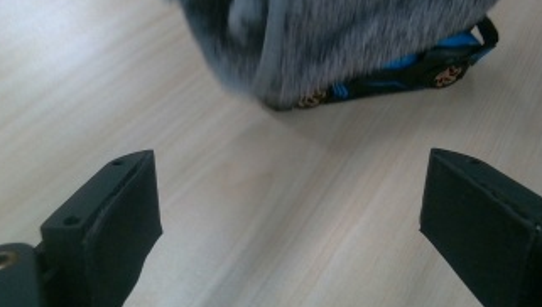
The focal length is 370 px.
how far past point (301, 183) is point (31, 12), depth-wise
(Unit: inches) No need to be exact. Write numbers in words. Two inches.
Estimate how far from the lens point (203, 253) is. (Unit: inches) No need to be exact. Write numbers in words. Seven inches.
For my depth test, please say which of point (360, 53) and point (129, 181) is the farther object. Point (360, 53).
